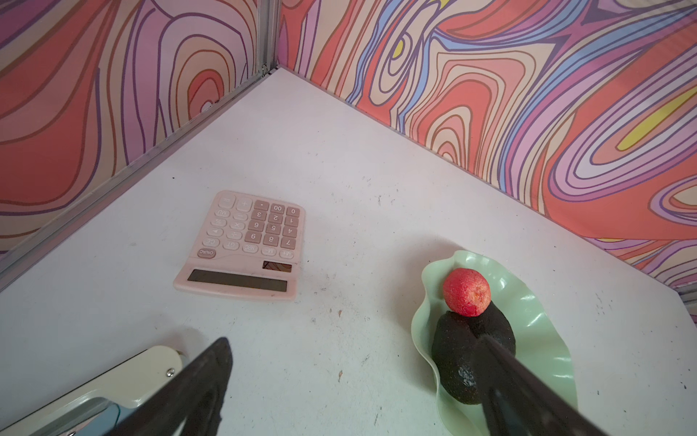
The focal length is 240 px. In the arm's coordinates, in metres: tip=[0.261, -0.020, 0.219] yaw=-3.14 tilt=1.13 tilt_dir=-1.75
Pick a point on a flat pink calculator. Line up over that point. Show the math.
Flat pink calculator: pixel (245, 245)
Where the gripper would land: (277, 388)
Offset right in the picture ≈ -0.062 m
Offset up in the picture ≈ 0.132 m
Picture right, in the arm's axes = (cos(yaw), sin(yaw)) = (cos(-3.14), sin(-3.14)) = (-1.000, -0.002)
Picture up, in the arm's axes = (-sin(yaw), cos(yaw)) = (0.002, -1.000)
Move = offset right × picture right + offset up × picture up = -0.062 × (-1.000, -0.002) + 0.132 × (0.002, -1.000) = (0.062, -0.132) m
New position = tip + move = (0.261, -0.020) + (0.062, -0.132) = (0.323, -0.152) m
Distance to move = √(0.062² + (-0.132)²) = 0.146 m
Lined up before moving (within 0.02 m)? 0.146 ≥ 0.02, so no
